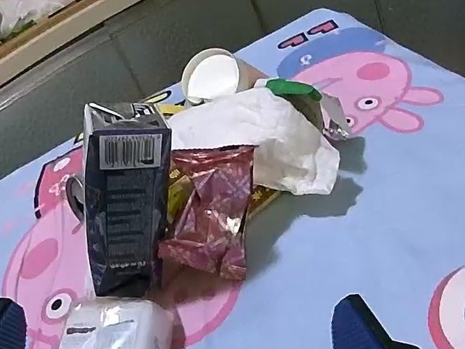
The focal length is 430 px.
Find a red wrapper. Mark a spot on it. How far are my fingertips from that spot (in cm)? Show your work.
Where the fingertips would meet: pixel (182, 309), depth ≈ 12.9 cm
Red wrapper: pixel (208, 218), depth ≈ 26.3 cm
Ahead = object depth − fingertip depth = 26.3 − 12.9 = 13.4 cm
Right of the fingertips ≈ 1.7 cm
Down from the fingertips ≈ -2.0 cm
Total distance = √(ahead² + right² + down²) = √(13.4² + 1.7² + (-2.0)²) = 13.7 cm
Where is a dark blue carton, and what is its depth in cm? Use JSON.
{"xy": [123, 195], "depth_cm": 23.5}
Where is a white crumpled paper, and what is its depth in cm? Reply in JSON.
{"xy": [258, 132], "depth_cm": 26.6}
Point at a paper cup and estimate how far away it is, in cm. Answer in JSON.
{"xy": [208, 74], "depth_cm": 33.2}
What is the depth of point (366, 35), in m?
0.426
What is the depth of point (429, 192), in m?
0.243
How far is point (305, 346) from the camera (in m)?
0.211
